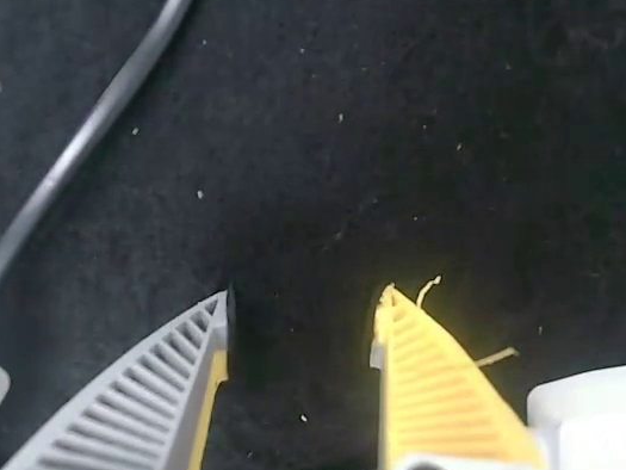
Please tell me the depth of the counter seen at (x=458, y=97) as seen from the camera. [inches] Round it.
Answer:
5in.
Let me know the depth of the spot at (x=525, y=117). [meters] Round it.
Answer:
0.12m.
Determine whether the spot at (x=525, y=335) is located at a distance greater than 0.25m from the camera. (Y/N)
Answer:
N.
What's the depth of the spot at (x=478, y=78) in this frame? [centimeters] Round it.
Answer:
12cm.
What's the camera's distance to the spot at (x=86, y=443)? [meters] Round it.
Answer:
0.08m.
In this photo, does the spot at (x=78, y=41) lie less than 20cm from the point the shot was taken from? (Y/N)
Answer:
Y.
